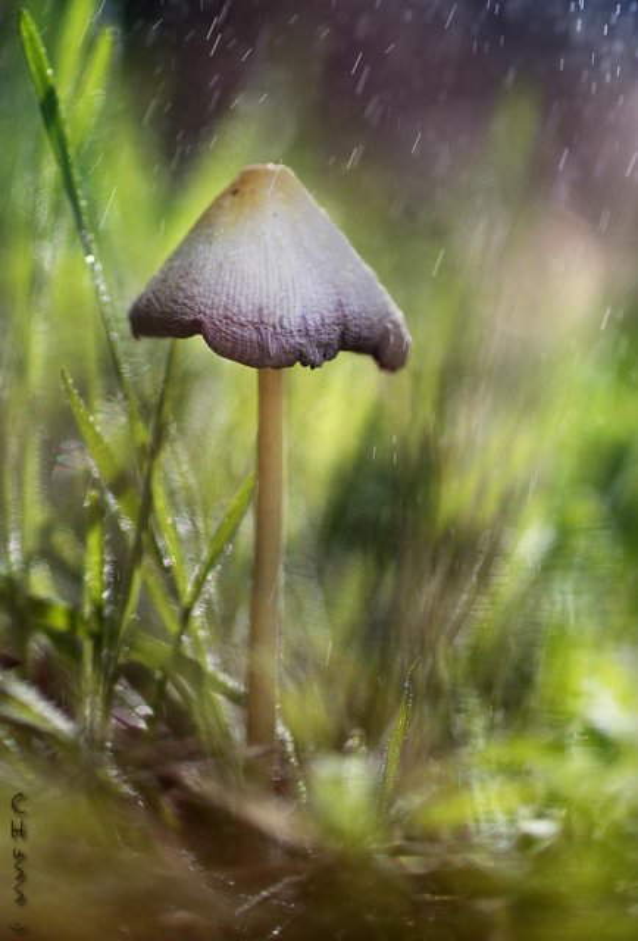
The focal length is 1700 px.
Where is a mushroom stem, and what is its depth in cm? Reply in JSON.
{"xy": [268, 572], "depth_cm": 18.7}
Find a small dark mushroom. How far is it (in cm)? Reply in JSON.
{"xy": [271, 324], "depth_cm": 17.5}
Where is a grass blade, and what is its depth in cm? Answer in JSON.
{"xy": [78, 206], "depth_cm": 17.7}
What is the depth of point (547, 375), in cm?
19.7
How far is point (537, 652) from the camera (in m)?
0.177
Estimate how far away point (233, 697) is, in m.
0.177
